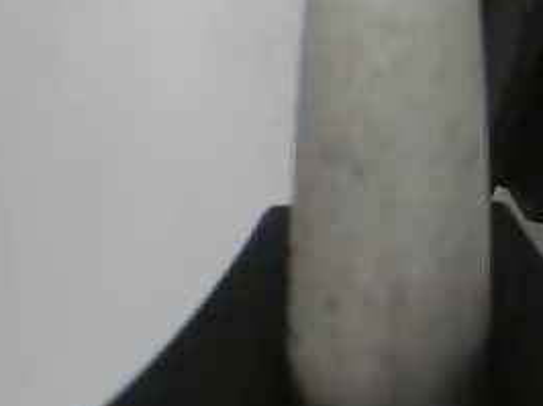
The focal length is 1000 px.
whats closer to the camera the spot at pixel (115, 45) or the spot at pixel (452, 288)
The spot at pixel (452, 288) is the nearer one.

Distance of the spot at pixel (448, 207) from the lens? In mm, please. A rough figure will do.
90mm.

Camera distance of the spot at pixel (76, 7)? In mm, please. A rough figure will do.
Depth: 347mm.

What's the distance from my viewpoint to the spot at pixel (141, 270)? In mm, please. A rough figure will do.
362mm or so.

